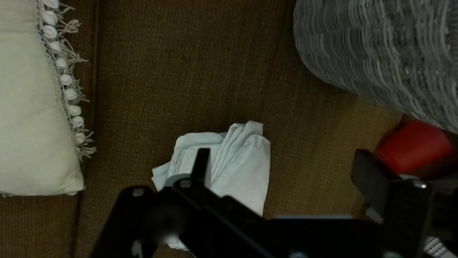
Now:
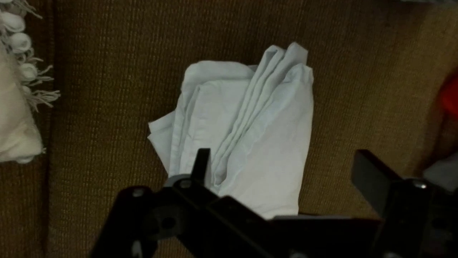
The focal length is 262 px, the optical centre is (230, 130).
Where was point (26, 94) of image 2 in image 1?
[78, 152]
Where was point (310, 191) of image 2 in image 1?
hidden
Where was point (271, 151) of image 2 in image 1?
[236, 192]
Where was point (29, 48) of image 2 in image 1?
[82, 124]
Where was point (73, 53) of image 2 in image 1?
[106, 120]
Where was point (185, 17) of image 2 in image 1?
[181, 99]
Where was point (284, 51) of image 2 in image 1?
[243, 126]
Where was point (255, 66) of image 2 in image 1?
[225, 134]
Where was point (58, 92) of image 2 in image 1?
[94, 148]
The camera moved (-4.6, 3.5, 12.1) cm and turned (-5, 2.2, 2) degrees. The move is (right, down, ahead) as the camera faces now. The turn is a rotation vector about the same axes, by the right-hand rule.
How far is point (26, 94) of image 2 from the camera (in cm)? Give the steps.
In image 1: (78, 152)
Lens distortion: small
With the camera's turn undone = (78, 152) rotated by (5, -2.2, -2) degrees = (65, 135)
Parallax in y = 135 - 94 = 41 px
Pixels from centre = 135 - 130 = 5 px
Depth = (focal length * move down - pixels from centre * move ahead) / parallax = (262 * 3.5 - 5 * 12.1) / 41 = (917 - 60.5) / 41 = 856.5 / 41 = 20.9 cm
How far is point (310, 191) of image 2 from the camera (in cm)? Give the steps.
In image 1: hidden, so can't triangulate
Depth ≈ 34.5 cm
